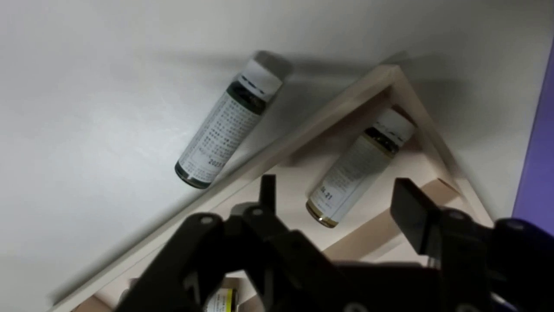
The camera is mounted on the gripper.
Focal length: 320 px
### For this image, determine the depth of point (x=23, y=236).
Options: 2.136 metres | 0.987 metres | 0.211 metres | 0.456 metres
0.211 metres

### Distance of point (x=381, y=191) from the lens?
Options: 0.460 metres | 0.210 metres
0.210 metres

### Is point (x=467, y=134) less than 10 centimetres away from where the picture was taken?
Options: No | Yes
No

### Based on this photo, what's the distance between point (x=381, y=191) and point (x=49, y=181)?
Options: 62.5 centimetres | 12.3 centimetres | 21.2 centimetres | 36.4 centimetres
21.2 centimetres

